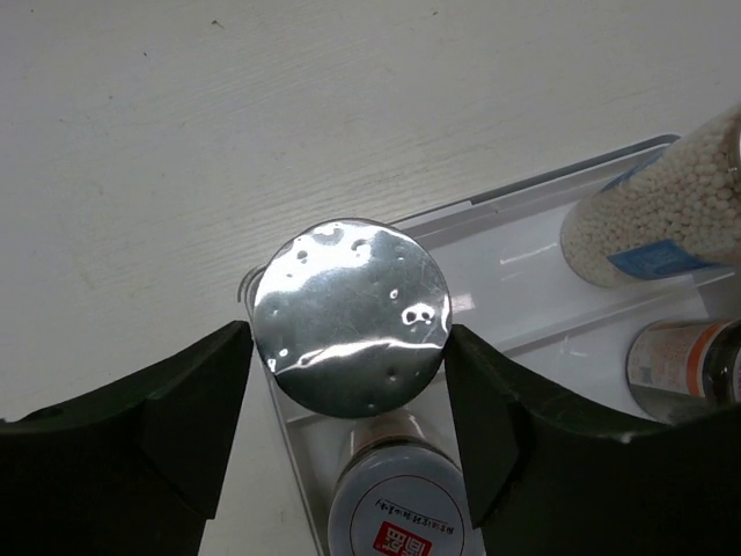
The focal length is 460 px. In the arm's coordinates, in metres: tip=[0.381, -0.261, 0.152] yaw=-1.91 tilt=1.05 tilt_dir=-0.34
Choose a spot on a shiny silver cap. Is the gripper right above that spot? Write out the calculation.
Shiny silver cap: at (351, 312)
Where the gripper would land: (345, 333)
Offset right in the image: about 0.002 m
Offset up in the image: about 0.005 m
Image right, in the arm's axes = (cos(yaw), sin(yaw)) = (cos(-1.91), sin(-1.91)) = (-0.333, -0.943)
Image up, in the arm's axes = (-sin(yaw), cos(yaw)) = (0.943, -0.333)
Move = offset right * image right + offset up * image up = 0.002 * (-0.333, -0.943) + 0.005 * (0.943, -0.333) = (0.004, -0.004) m
Target = tip + move = (0.381, -0.261) + (0.004, -0.004) = (0.385, -0.265) m
Distance to move = sqrt(0.004^2 + (-0.004)^2) = 0.006 m
Lined up (within 0.02 m)? 0.006 < 0.02, so yes
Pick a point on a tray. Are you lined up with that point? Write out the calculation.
Tray: at (570, 329)
Where the gripper would land: (345, 333)
Offset right in the image: about 0.133 m
Offset up in the image: about 0.010 m
Image right, in the arm's axes = (cos(yaw), sin(yaw)) = (cos(-1.91), sin(-1.91)) = (-0.333, -0.943)
Image up, in the arm's axes = (-sin(yaw), cos(yaw)) = (0.943, -0.333)
Move = offset right * image right + offset up * image up = 0.133 * (-0.333, -0.943) + 0.010 * (0.943, -0.333) = (-0.035, -0.129) m
Target = tip + move = (0.381, -0.261) + (-0.035, -0.129) = (0.346, -0.390) m
Distance to move = sqrt((-0.035)^2 + (-0.129)^2) = 0.134 m
Lined up (within 0.02 m)? 0.134 >= 0.02, so no
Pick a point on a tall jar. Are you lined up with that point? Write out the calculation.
Tall jar: at (665, 220)
Where the gripper would land: (345, 333)
Offset right in the image: about 0.133 m
Offset up in the image: about 0.050 m
Image right, in the arm's axes = (cos(yaw), sin(yaw)) = (cos(-1.91), sin(-1.91)) = (-0.333, -0.943)
Image up, in the arm's axes = (-sin(yaw), cos(yaw)) = (0.943, -0.333)
Move = offset right * image right + offset up * image up = 0.133 * (-0.333, -0.943) + 0.050 * (0.943, -0.333) = (0.003, -0.142) m
Target = tip + move = (0.381, -0.261) + (0.003, -0.142) = (0.384, -0.403) m
Distance to move = sqrt(0.003^2 + (-0.142)^2) = 0.142 m
Lined up (within 0.02 m)? 0.142 >= 0.02, so no
